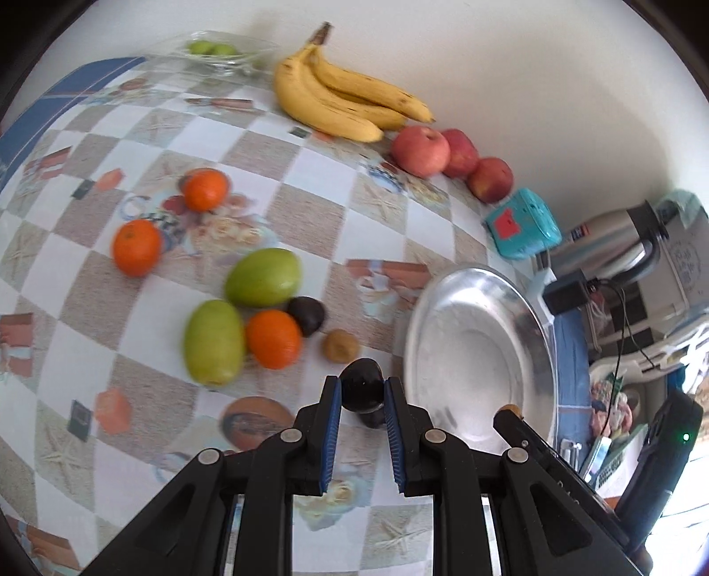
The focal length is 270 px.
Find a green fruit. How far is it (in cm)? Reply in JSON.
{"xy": [262, 281], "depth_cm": 15.9}
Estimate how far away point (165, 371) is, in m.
0.140
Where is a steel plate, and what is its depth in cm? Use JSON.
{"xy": [476, 355], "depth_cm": 26.3}
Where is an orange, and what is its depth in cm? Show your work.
Pixel: (274, 339)
Edges: (261, 312), (287, 365)
Apparent size = √((287 - 261)² + (365 - 312)²) = 59 px
True size ≈ 3.6 cm
Depth = focal length · true size / apparent size = 270 · 3.6 / 59 = 16.5 cm
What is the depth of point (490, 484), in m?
0.059
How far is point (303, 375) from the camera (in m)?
0.182
